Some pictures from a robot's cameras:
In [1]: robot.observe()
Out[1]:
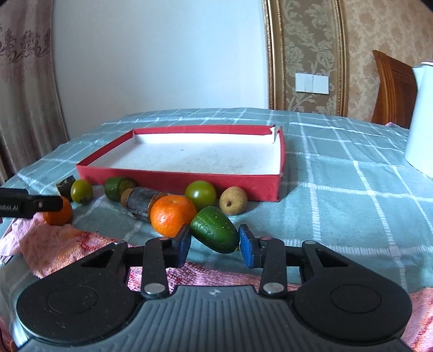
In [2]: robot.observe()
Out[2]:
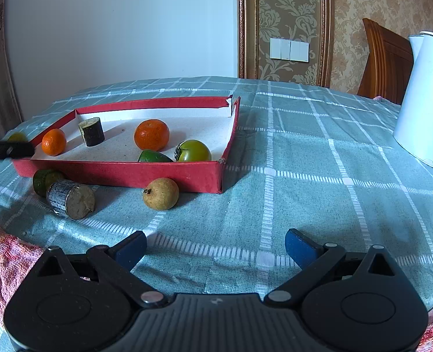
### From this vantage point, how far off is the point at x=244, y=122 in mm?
332 mm.

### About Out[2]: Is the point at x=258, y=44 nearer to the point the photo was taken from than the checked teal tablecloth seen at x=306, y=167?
No.

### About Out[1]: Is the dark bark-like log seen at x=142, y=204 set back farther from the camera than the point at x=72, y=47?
No.

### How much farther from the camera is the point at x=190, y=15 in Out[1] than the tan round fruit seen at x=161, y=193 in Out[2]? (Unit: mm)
558 mm.

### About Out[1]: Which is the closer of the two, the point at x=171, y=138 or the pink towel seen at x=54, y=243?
The pink towel seen at x=54, y=243.

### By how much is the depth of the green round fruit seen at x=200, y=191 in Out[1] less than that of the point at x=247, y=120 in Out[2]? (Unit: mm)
139 mm.

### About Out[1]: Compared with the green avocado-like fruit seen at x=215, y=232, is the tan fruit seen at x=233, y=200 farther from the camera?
Yes.

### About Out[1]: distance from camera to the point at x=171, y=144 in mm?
399 mm.

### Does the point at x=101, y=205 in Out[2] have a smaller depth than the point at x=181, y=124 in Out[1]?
Yes.

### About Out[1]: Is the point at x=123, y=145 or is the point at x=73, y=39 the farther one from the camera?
The point at x=73, y=39.

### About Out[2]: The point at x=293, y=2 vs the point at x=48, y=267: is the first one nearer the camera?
No.

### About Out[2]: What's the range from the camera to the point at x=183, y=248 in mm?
150 mm.

